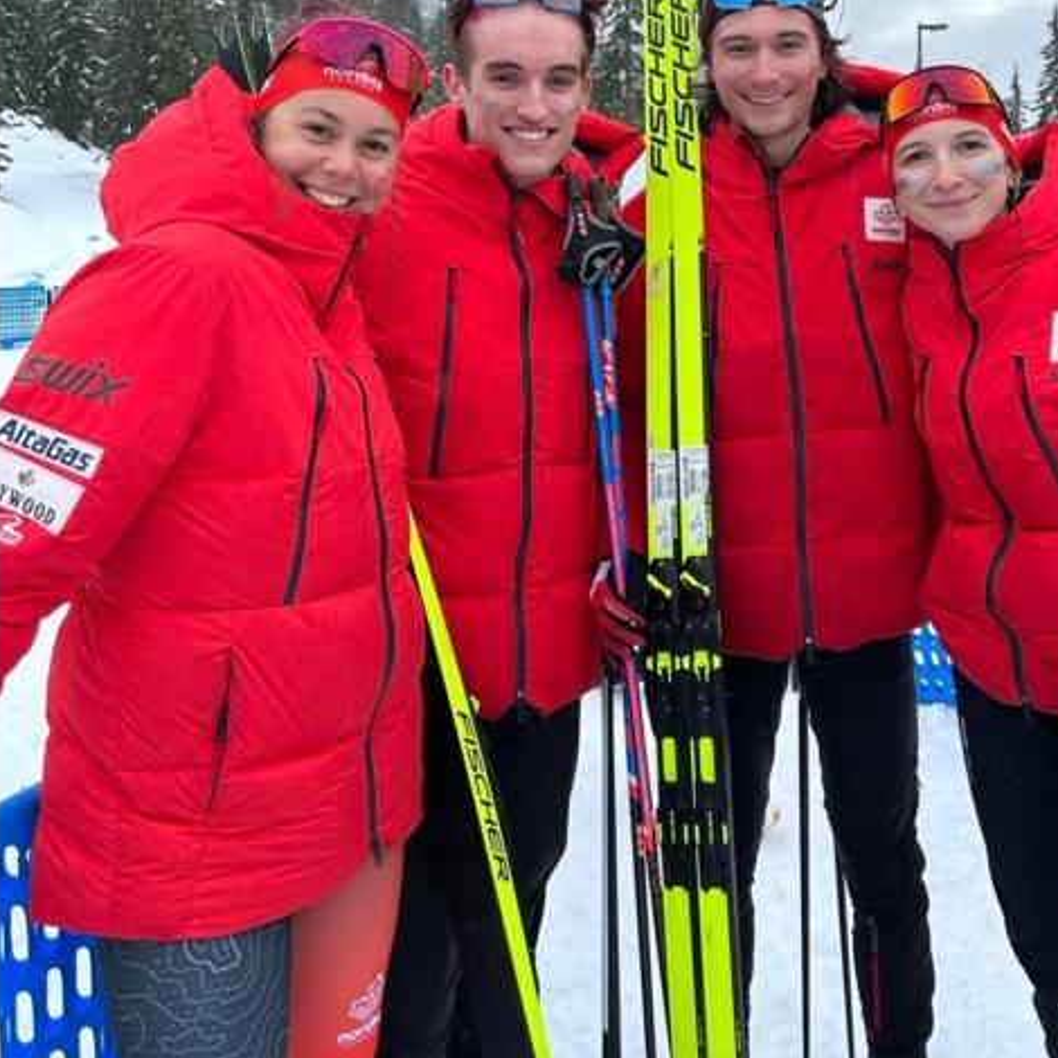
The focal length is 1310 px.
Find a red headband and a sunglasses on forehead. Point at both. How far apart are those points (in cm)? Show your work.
Red headband: pixel (332, 79), depth: about 131.3 cm
Sunglasses on forehead: pixel (361, 50), depth: about 132.4 cm
Difference in the image plane: about 4.2 cm
Depth difference = 132.4 - 131.3 = 1.1 cm
Straight-line distance = sqrt(difference in the image plane^2 + depth difference^2) = sqrt(4.2^2 + 1.1^2) = 4.3 cm
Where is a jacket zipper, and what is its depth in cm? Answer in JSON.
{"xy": [523, 458], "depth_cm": 154.5}
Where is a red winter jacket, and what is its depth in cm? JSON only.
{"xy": [210, 550], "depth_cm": 118.2}
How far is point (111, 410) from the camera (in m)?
1.112
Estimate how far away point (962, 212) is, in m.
1.504
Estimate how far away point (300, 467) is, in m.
1.229
